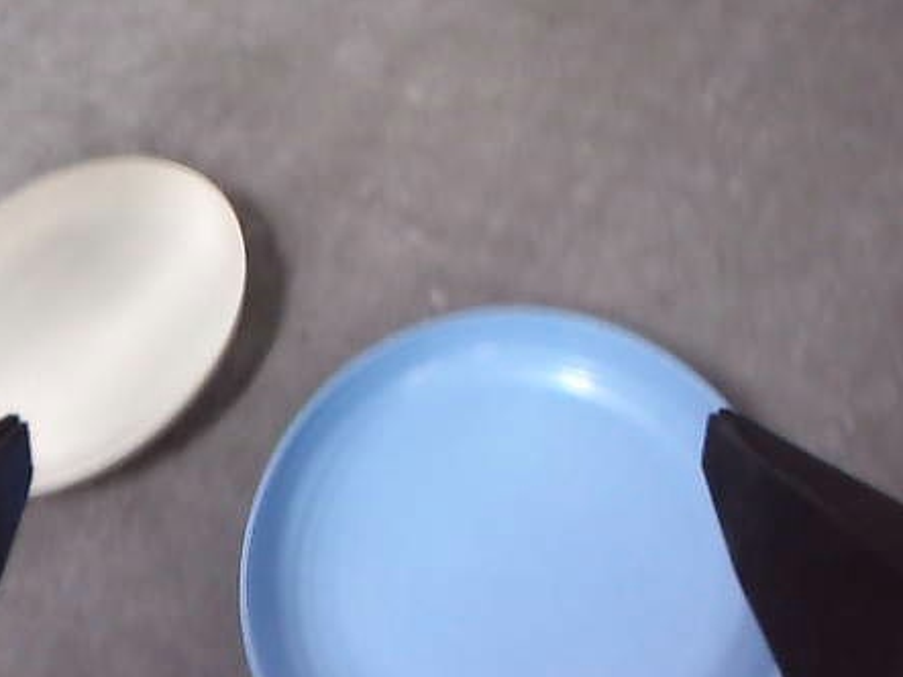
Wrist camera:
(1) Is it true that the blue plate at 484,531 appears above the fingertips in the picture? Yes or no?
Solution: No.
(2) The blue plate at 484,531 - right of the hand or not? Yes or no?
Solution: Yes.
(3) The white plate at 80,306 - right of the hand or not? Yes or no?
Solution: No.
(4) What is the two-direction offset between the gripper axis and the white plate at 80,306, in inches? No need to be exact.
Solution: 6 in to the left, then 6 in down.
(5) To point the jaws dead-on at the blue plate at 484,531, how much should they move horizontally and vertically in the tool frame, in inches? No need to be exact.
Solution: 2 in to the right, then 7 in down.
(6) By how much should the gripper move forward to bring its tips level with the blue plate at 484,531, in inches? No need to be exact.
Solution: 7 in.
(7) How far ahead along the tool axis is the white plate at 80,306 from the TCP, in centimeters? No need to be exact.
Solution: 34 cm.
